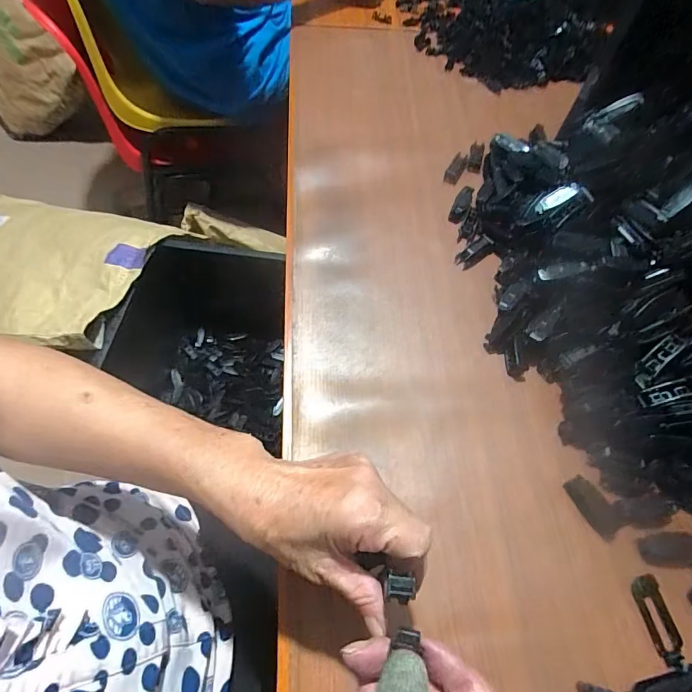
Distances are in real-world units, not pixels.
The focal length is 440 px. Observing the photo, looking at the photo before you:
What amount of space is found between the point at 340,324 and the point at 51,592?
11.83 inches

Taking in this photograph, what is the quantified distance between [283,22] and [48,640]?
1.004 meters

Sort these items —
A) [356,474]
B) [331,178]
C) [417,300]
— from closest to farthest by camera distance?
[356,474], [417,300], [331,178]

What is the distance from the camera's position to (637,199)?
447mm

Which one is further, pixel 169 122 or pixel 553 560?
pixel 169 122

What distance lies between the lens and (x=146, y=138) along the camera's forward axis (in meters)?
0.898

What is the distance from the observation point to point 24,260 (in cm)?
93.8

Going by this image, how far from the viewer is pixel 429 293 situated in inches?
18.68

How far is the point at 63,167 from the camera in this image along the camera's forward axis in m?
1.631

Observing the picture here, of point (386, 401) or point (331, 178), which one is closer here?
point (386, 401)

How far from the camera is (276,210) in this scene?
3.504 ft

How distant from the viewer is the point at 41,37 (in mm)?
1151

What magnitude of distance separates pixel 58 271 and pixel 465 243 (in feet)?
2.614

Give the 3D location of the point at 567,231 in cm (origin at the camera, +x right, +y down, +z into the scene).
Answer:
(24.0, -12.5, 46.3)

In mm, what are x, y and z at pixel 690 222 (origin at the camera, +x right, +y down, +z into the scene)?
(333, -119, 407)

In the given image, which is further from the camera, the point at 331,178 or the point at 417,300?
the point at 331,178

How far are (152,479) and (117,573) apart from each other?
88mm

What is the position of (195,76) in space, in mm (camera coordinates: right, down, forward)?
(-272, -490, 791)

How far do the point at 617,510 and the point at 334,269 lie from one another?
0.353 m

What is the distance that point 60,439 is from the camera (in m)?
0.290

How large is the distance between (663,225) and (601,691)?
0.404 metres

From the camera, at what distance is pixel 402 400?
1.356 feet

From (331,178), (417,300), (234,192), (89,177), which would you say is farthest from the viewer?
(89,177)
